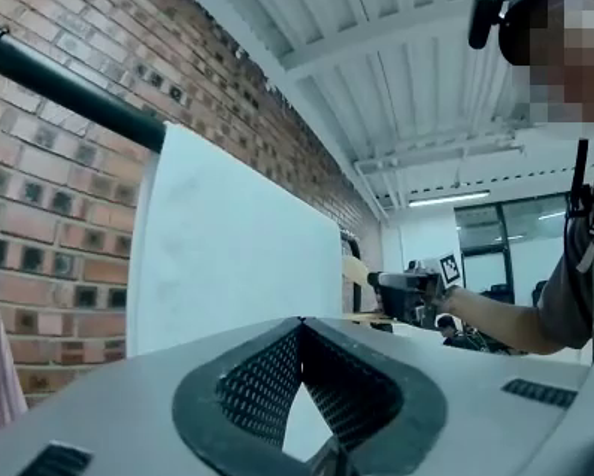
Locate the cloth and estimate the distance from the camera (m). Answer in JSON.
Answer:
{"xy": [226, 264], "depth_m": 0.201}

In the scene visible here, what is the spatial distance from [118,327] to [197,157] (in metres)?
0.50

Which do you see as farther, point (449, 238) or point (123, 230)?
point (449, 238)

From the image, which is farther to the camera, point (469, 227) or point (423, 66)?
point (469, 227)

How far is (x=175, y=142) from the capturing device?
15.7cm

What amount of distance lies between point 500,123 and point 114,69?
3.01m

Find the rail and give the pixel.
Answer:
[2, 55]

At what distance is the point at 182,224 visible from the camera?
162 millimetres

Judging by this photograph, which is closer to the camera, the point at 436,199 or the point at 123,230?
the point at 123,230

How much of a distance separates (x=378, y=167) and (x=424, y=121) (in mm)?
730

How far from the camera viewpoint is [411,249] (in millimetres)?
3906

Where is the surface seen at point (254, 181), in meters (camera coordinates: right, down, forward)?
(-0.049, -0.064, 0.247)

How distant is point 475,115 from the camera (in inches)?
67.20

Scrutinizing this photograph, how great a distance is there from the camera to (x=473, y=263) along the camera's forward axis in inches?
139.16

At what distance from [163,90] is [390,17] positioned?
140.6 cm

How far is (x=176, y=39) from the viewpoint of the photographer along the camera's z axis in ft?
1.78

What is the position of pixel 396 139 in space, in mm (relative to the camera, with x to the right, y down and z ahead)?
(1161, -1126, 2328)

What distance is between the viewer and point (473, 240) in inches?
139.46

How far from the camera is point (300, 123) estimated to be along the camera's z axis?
4.538 ft
